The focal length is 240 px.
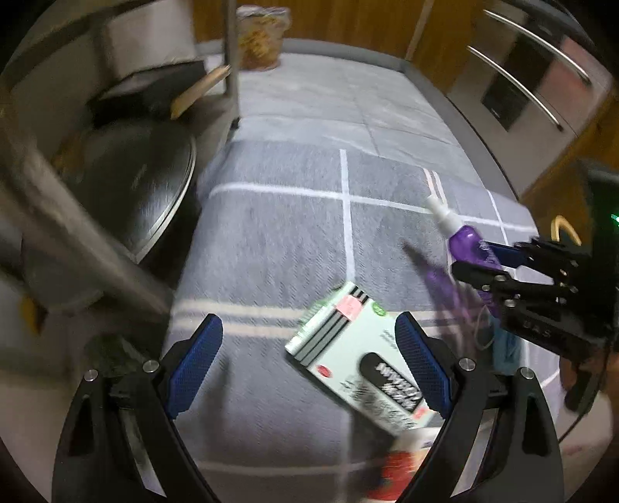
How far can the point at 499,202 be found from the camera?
0.919ft

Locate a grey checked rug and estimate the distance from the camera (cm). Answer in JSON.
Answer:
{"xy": [290, 240], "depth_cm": 20.1}

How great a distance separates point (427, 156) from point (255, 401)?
31.53 inches

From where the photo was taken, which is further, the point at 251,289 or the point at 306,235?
the point at 306,235

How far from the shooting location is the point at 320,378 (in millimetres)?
141

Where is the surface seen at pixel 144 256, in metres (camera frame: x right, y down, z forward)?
(-0.157, 0.003, 0.192)

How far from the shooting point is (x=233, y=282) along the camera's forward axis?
17.8 cm

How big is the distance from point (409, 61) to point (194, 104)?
49.35 inches

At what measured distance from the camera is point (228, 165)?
232 millimetres

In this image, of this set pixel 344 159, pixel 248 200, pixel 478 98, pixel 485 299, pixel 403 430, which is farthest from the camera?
pixel 478 98

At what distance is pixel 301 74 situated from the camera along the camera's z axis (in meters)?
0.823

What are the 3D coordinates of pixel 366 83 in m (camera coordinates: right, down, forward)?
(0.275, -0.781, 0.865)

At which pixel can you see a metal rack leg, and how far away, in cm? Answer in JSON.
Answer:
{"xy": [231, 62], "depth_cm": 40.7}

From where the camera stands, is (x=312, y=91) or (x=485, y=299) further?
(x=312, y=91)

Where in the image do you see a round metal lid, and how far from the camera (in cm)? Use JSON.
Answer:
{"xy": [154, 185], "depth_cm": 21.0}

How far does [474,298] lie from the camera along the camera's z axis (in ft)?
0.667

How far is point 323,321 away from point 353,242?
83 mm

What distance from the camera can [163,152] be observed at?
0.235 meters

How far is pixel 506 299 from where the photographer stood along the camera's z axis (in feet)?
0.364

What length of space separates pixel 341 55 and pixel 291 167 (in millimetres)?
1280
